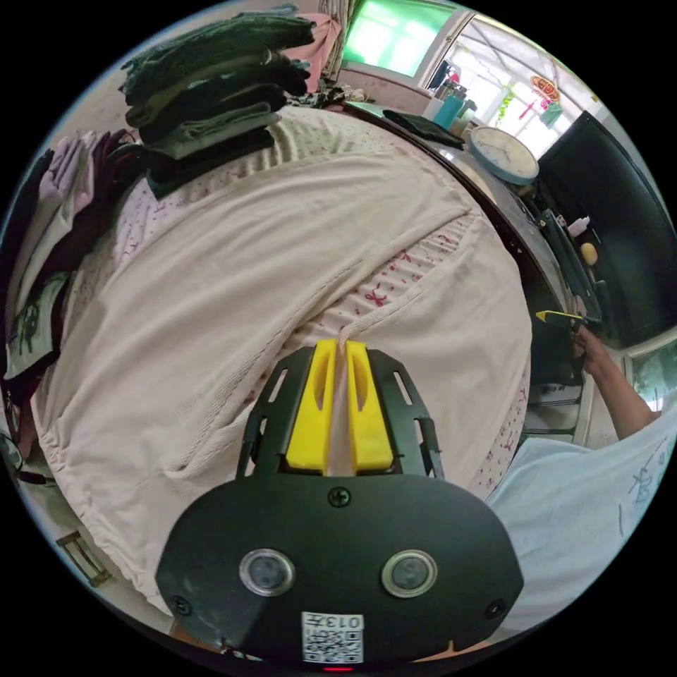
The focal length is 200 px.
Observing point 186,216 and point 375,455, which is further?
point 186,216

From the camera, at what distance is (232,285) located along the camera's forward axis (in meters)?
0.164

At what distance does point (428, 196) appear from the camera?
0.261 m

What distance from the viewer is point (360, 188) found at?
0.759 ft

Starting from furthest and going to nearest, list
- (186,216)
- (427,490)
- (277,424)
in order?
(186,216)
(277,424)
(427,490)

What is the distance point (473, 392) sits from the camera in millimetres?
193

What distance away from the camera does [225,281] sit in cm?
16.4

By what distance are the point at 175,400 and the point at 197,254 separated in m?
0.149

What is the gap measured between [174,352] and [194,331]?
0.029 m

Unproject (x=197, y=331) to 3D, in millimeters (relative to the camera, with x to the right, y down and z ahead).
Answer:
(-128, -11, 149)

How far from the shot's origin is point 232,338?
15.3 cm

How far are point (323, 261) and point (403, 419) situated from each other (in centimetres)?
16.5

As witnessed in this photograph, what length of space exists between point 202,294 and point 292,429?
0.539 ft

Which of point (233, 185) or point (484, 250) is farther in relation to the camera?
point (484, 250)

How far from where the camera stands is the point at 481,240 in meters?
0.265

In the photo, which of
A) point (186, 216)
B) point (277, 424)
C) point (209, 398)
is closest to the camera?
point (277, 424)

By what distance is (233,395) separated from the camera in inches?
5.39

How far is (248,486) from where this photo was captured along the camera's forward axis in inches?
1.81

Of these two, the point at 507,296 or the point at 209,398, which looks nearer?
the point at 209,398

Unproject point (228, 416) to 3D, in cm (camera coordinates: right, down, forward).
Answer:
(-8.7, 5.5, 13.1)

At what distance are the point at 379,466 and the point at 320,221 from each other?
0.233 metres

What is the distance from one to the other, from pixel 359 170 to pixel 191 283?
0.296 metres

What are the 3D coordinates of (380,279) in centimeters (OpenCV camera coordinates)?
(4.1, -6.8, 20.2)
